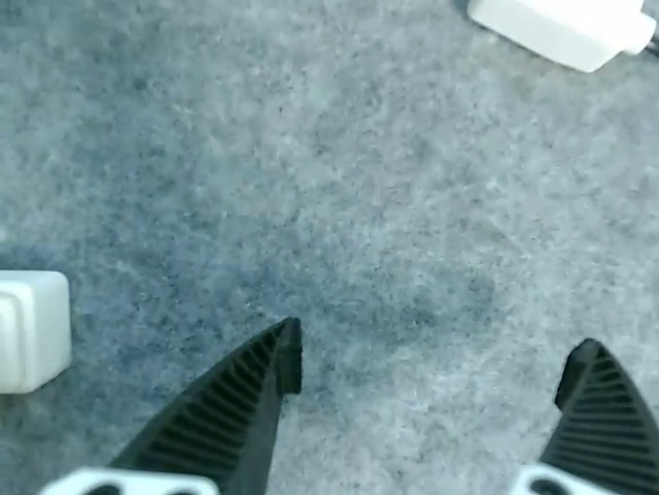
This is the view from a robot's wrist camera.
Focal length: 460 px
* **depth excess of the surface at (212, 32) over the surface at (253, 342):** 46 millimetres
* **distance camera to the surface at (317, 464):** 133 millimetres
* **direct distance the white block near (31, 331)–the surface at (425, 278):** 110 millimetres
* **camera range to the white block near (31, 331):** 121 millimetres
* **closer: the surface at (633, 391) or the surface at (608, 138):** the surface at (633, 391)
